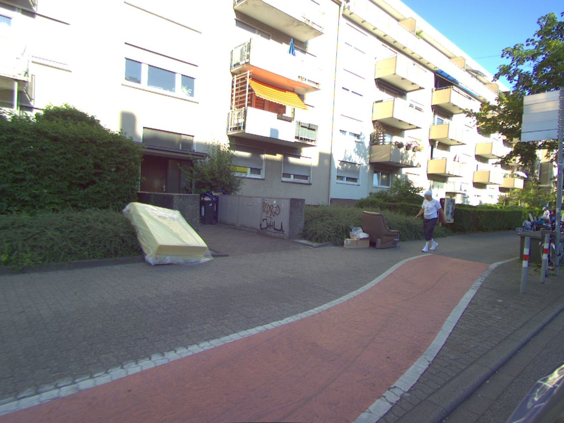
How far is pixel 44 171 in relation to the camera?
7159mm

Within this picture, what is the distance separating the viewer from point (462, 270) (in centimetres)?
734

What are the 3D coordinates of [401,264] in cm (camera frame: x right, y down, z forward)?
(254, 108, 761)

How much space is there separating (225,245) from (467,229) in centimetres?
1318

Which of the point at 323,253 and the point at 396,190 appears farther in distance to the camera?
the point at 396,190

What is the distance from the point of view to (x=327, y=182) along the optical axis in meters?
20.8

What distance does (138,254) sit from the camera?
615 cm

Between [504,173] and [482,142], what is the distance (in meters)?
4.47

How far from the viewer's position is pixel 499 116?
14.0 meters

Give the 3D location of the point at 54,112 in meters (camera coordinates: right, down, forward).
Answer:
(-6.11, -2.56, 9.13)

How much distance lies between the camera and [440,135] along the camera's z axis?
2856 cm

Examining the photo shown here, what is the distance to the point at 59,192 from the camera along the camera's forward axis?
7417 mm

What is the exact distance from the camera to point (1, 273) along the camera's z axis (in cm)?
475

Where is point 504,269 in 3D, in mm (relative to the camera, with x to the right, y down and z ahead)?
(4879, 1232, 7899)

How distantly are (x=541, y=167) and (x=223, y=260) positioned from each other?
2458 inches

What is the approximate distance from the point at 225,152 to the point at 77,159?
618 centimetres

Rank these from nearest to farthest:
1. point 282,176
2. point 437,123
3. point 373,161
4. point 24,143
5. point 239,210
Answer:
point 24,143
point 239,210
point 282,176
point 373,161
point 437,123

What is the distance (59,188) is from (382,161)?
21.1m

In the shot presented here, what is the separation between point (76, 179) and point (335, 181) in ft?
51.9

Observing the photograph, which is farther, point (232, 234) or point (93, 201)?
point (232, 234)

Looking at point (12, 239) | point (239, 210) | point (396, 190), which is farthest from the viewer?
point (396, 190)

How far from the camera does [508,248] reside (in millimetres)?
11586

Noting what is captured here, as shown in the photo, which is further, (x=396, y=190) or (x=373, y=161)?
(x=373, y=161)
